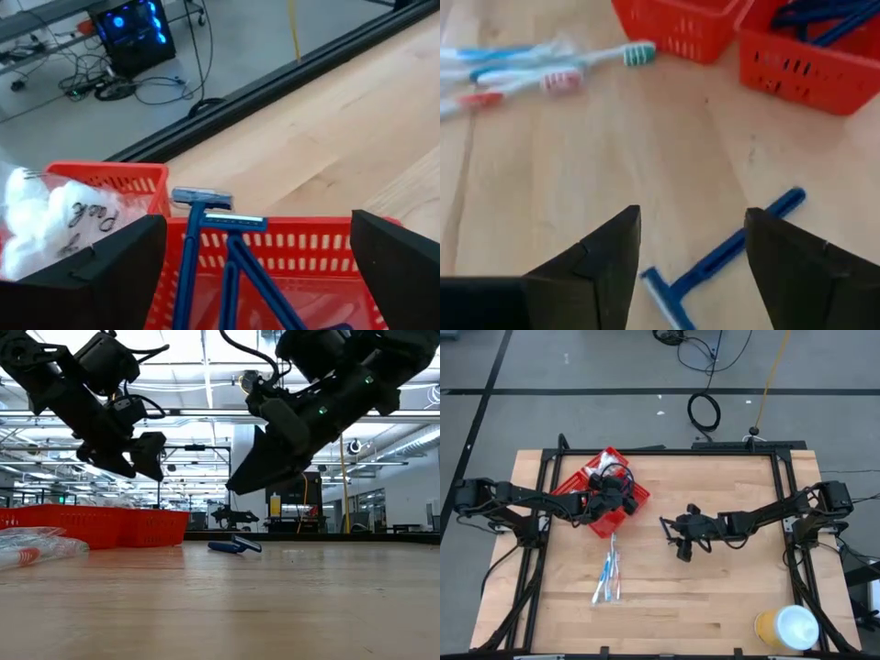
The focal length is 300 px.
- How far is pixel [164, 89] from me, looking through this camera? I need it in inches. Leave out the unit.
= 82.1
- Tell me the distance between the camera and the red tray at pixel [302, 252]. I need it in inches. Leave out the unit.
= 7.4
- What is the true 3D distance from pixel [241, 229] to the red tray at pixel [302, 252]? I need it in inches. Leave out the unit.
= 1.9
- Which is closer: pixel [63, 96], pixel [238, 315]?
= pixel [238, 315]
- Checking: how far is pixel [118, 199] from my camera right now? I need it in inches. Leave out the unit.
= 8.7
- What's the camera's distance to pixel [227, 73]? I need it in inches. Leave out the unit.
= 81.4
- Measure the straight-line distance from pixel [238, 315] to pixel [118, 199]. I need it in inches. Leave out the unit.
= 4.7
- Determine whether pixel [241, 229] or pixel [275, 152] is closer to the camera.
= pixel [241, 229]
